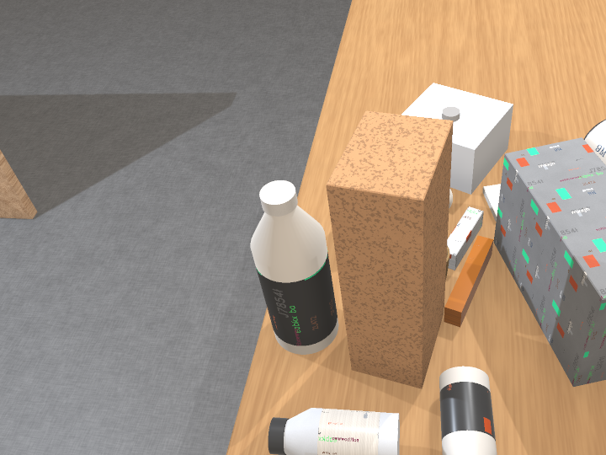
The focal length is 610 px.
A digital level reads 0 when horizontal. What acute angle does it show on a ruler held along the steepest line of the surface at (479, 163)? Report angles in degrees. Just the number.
90
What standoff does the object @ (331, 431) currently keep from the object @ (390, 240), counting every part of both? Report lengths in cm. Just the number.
4.5
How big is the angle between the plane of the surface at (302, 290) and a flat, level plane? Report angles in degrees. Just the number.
90
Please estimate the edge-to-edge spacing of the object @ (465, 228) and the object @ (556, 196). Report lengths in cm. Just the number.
2.0
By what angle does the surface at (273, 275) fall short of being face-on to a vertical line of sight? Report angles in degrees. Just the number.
90
